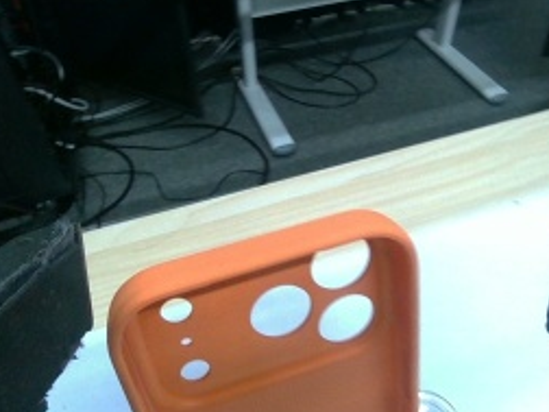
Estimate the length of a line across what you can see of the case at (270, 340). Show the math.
True size ≈ 8.1 cm
Edges: (110, 340), (417, 340)
Apparent size = 417 − 110 = 307 px
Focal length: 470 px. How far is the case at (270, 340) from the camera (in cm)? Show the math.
Distance from the camera = focal length × true size ÷ apparent size = 470 × 8.1 ÷ 307 = 12.4 cm
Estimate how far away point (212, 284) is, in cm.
11.0
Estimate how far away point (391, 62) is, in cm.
172.1
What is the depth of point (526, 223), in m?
0.303
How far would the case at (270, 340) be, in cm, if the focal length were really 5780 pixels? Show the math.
Distance from the camera = focal length × true size ÷ apparent size = 5780 × 8.1 ÷ 307 = 152.5 cm
